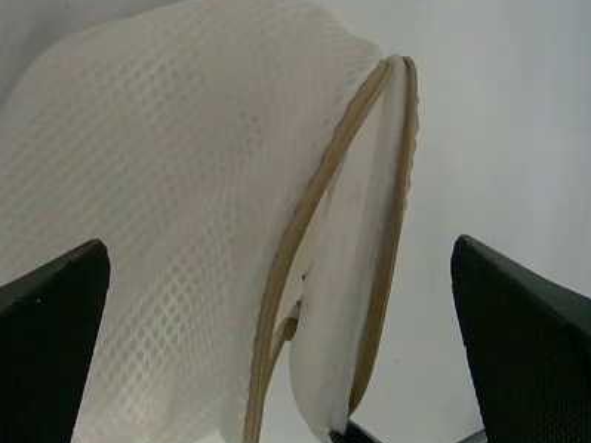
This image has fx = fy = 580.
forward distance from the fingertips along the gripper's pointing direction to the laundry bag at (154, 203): 44 millimetres.
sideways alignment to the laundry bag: Left: 43 millimetres.
